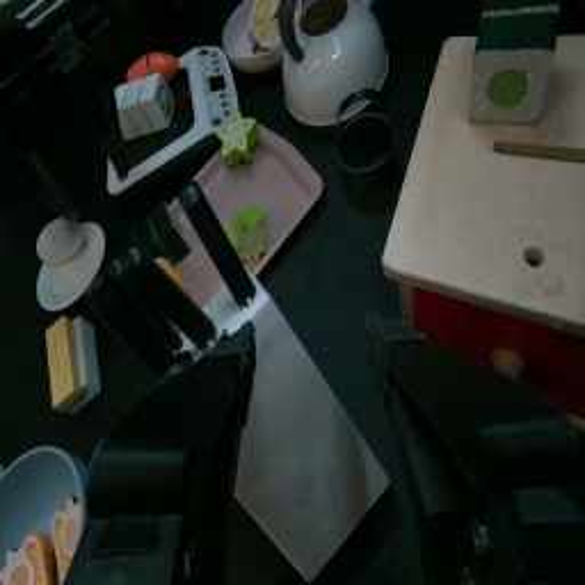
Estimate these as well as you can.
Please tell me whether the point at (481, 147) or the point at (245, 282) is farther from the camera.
The point at (481, 147) is further.
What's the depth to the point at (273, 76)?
Maybe 0.518 metres.
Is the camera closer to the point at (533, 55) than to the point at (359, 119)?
yes
